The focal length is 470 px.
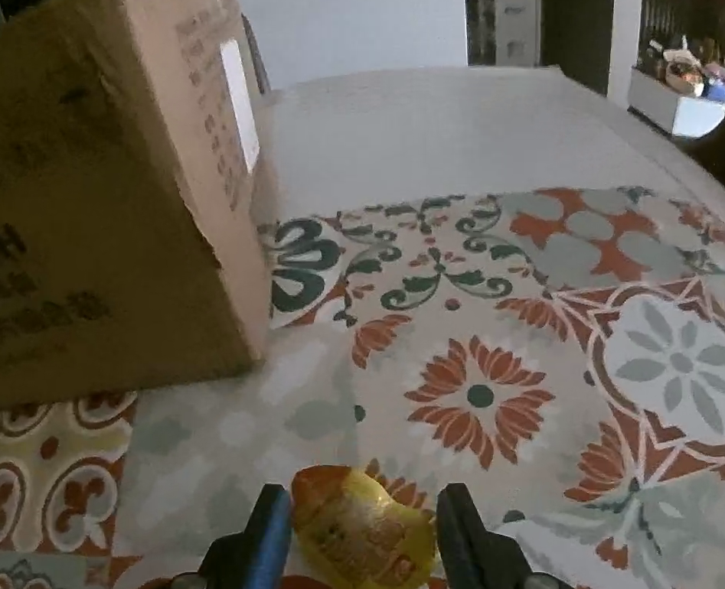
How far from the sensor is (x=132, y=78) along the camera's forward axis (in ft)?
0.325

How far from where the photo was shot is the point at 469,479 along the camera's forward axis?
0.139 meters

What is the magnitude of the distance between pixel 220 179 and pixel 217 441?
0.093m

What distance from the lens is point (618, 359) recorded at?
0.167 meters

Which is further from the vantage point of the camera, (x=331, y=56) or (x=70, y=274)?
(x=331, y=56)

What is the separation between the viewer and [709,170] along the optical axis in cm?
40.7

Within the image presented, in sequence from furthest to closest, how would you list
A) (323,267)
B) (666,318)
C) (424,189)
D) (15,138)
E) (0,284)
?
(424,189) → (323,267) → (666,318) → (0,284) → (15,138)

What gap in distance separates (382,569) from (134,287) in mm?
114

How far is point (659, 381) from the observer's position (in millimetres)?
157

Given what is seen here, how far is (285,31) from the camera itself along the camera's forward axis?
108.8cm

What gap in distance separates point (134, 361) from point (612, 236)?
23.7cm

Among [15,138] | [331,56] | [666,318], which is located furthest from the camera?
[331,56]

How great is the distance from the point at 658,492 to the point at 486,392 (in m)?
0.072

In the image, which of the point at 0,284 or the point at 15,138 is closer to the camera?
the point at 15,138

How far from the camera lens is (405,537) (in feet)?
0.349

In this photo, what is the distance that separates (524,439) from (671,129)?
2155 mm

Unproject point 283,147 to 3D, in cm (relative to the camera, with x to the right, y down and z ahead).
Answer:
(-6.1, -11.7, 35.5)

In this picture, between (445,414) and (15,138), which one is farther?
(445,414)

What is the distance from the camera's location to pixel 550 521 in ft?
0.405

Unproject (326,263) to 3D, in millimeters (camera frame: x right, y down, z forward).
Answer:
(-17, -15, 231)

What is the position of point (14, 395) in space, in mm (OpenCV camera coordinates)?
(-163, 40, 174)

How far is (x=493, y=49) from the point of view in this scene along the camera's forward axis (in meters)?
2.979

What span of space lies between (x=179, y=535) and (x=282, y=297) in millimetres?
116
